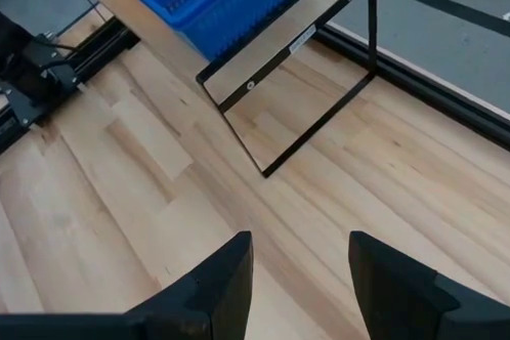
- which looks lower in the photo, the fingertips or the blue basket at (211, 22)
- the fingertips
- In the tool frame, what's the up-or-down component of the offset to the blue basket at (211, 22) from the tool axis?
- 8.7 cm up
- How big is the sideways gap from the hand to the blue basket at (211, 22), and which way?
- 6.2 cm to the left
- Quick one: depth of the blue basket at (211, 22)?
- 27.3 cm
